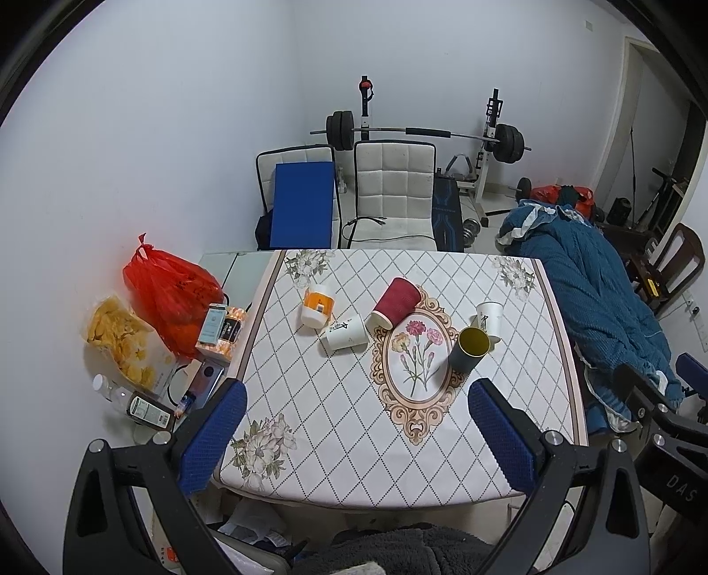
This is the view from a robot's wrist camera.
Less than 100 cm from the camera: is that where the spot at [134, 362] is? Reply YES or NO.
YES

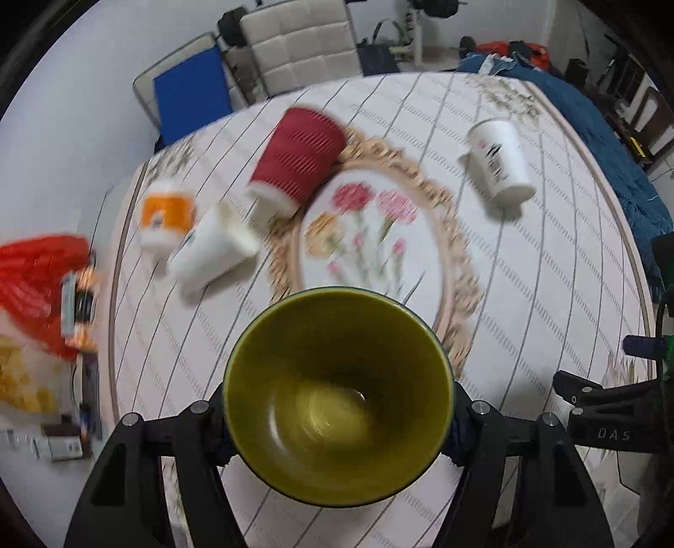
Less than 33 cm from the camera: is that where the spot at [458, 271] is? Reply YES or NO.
YES

